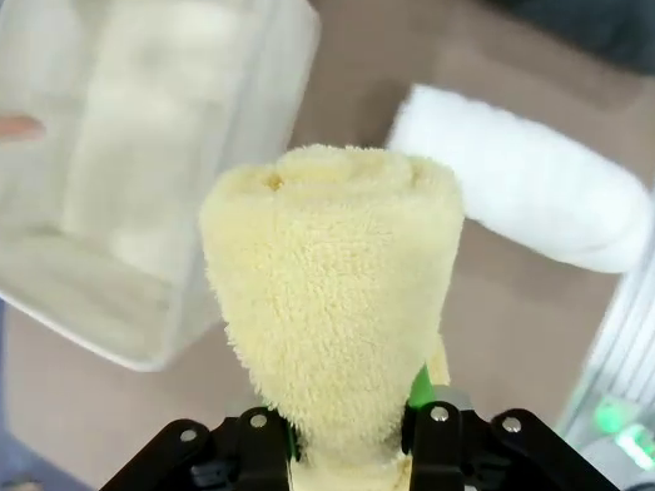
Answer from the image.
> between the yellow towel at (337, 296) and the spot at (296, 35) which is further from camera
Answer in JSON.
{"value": "spot at (296, 35)"}
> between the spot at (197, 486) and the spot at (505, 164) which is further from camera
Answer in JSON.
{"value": "spot at (505, 164)"}
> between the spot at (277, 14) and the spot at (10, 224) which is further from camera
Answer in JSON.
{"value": "spot at (10, 224)"}
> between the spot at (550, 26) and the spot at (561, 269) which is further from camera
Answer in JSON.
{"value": "spot at (561, 269)"}
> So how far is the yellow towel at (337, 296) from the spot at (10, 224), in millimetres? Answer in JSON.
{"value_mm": 376}
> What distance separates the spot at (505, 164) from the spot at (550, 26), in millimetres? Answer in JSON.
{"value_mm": 133}
